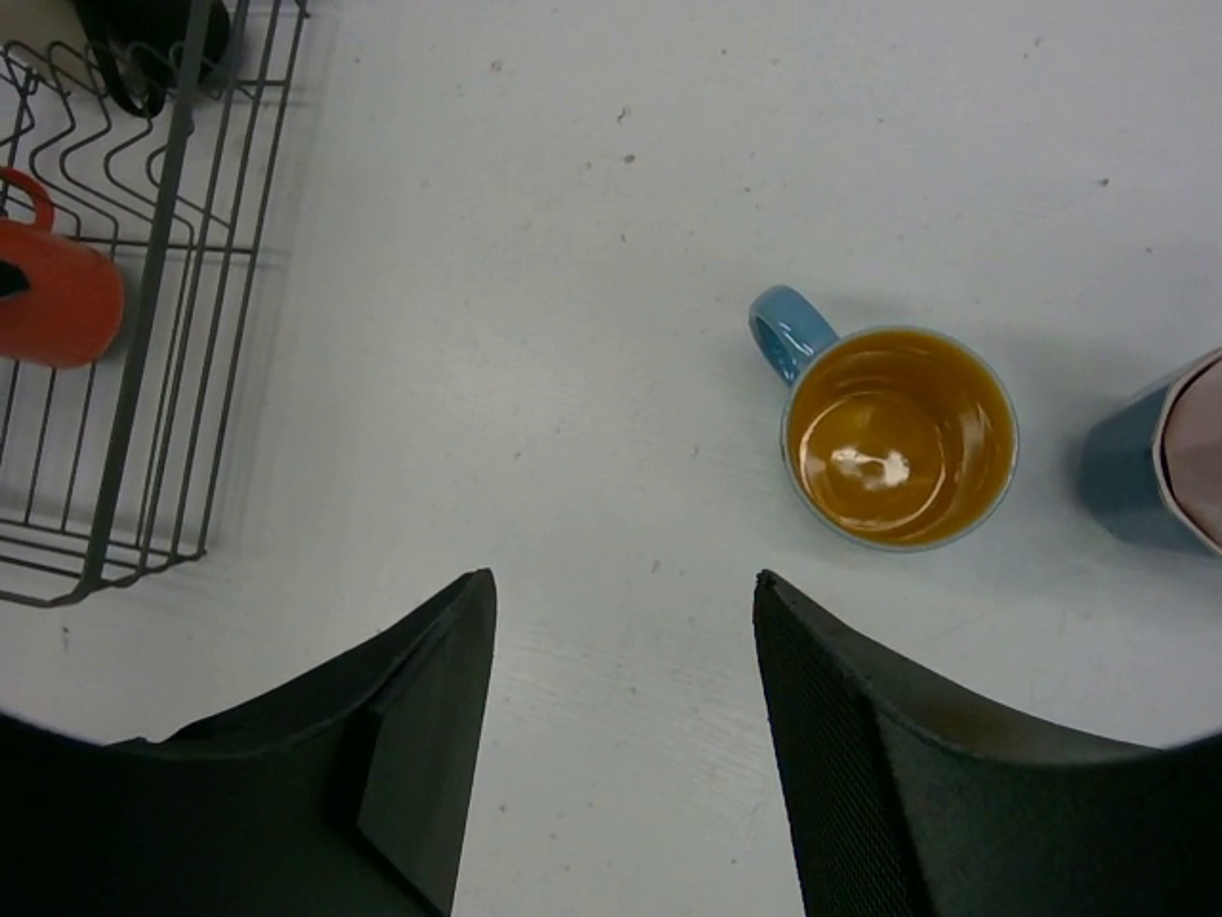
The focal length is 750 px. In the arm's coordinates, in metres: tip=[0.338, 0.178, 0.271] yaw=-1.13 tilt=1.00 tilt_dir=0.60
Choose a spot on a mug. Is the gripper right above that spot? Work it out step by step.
Mug: pixel (898, 421)
Spot straight below the gripper: (737, 553)
Gap right in the image ≈ 0.082 m
Gap up in the image ≈ 0.066 m
Image right, in the arm's axes = (cos(yaw), sin(yaw)) = (cos(-1.13), sin(-1.13)) = (0.427, -0.904)
Image up, in the arm's axes = (-sin(yaw), cos(yaw)) = (0.904, 0.427)
Move = gap right * image right + gap up * image up = 0.082 * (0.427, -0.904) + 0.066 * (0.904, 0.427) = (0.095, -0.046) m
Goal = tip + move = (0.338, 0.178) + (0.095, -0.046) = (0.433, 0.132) m
Length of the move = sqrt(0.095^2 + (-0.046)^2) = 0.106 m
Lined up (within 0.02 m)? 0.106 >= 0.02, so no
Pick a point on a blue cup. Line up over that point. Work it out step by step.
Blue cup: pixel (1121, 472)
Spot straight below the gripper: (737, 553)
Gap right in the image ≈ 0.158 m
Gap up in the image ≈ 0.032 m
Image right, in the arm's axes = (cos(yaw), sin(yaw)) = (cos(-1.13), sin(-1.13)) = (0.427, -0.904)
Image up, in the arm's axes = (-sin(yaw), cos(yaw)) = (0.904, 0.427)
Move = gap right * image right + gap up * image up = 0.158 * (0.427, -0.904) + 0.032 * (0.904, 0.427) = (0.096, -0.129) m
Goal = tip + move = (0.338, 0.178) + (0.096, -0.129) = (0.434, 0.049) m
Length of the move = sqrt(0.096^2 + (-0.129)^2) = 0.161 m
Lined up to begin with (within 0.02 m)? 0.161 >= 0.02, so no
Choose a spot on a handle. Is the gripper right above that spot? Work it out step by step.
Handle: pixel (791, 333)
Spot straight below the gripper: (737, 553)
Gap right in the image ≈ 0.032 m
Gap up in the image ≈ 0.088 m
Image right, in the arm's axes = (cos(yaw), sin(yaw)) = (cos(-1.13), sin(-1.13)) = (0.427, -0.904)
Image up, in the arm's axes = (-sin(yaw), cos(yaw)) = (0.904, 0.427)
Move = gap right * image right + gap up * image up = 0.032 * (0.427, -0.904) + 0.088 * (0.904, 0.427) = (0.093, 0.009) m
Goal = tip + move = (0.338, 0.178) + (0.093, 0.009) = (0.431, 0.187) m
Length of the move = sqrt(0.093^2 + 0.009^2) = 0.093 m
Lined up (within 0.02 m)? 0.093 >= 0.02, so no
